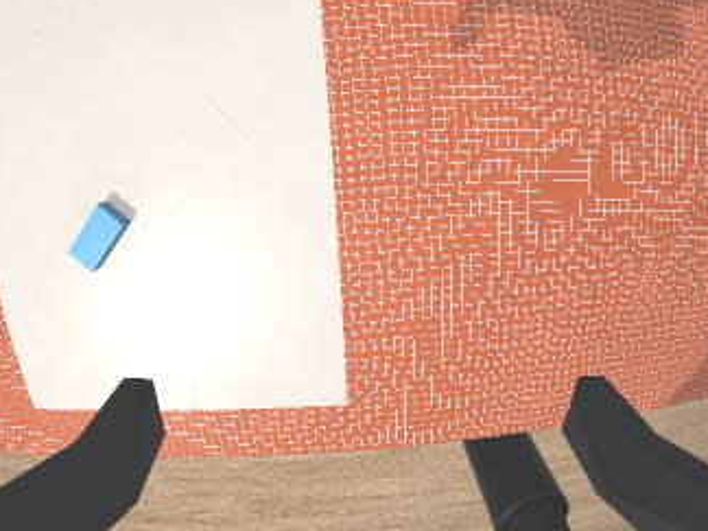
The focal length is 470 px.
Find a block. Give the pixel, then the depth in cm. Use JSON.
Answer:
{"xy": [99, 237], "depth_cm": 34.2}

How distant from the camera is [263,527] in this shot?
142.5 cm

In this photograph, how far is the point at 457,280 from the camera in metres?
0.388

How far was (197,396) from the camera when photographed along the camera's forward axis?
405 mm

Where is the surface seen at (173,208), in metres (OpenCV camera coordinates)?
(-0.143, -0.048, 0.359)

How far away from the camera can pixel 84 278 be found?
369 millimetres

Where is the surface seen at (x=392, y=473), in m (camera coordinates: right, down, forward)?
(0.129, 0.643, 1.377)

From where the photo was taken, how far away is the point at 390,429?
1.392ft

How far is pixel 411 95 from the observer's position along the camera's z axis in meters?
0.346

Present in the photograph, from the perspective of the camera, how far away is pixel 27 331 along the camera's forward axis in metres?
0.379

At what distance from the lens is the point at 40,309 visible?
0.374 metres
